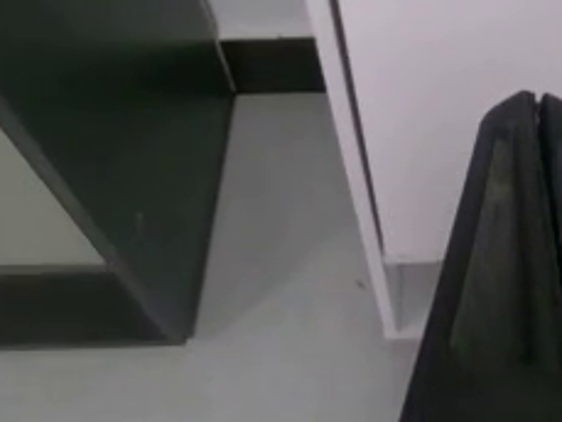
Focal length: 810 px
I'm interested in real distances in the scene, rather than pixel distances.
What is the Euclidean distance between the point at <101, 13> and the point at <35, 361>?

284mm.

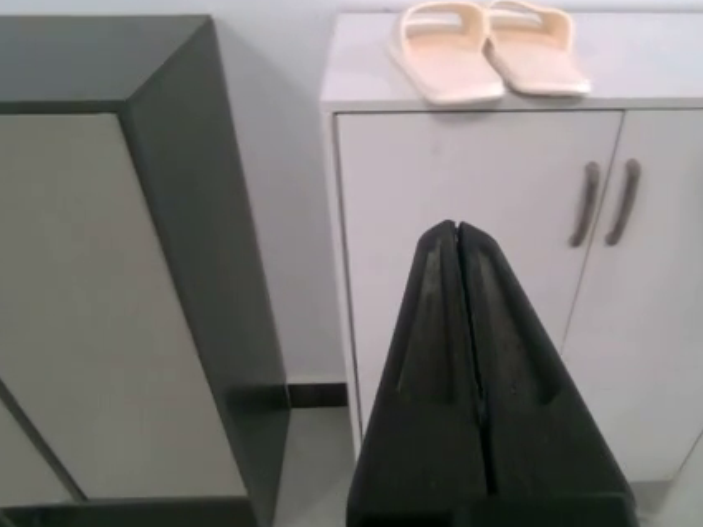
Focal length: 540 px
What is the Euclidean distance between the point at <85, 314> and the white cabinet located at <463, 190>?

402mm.

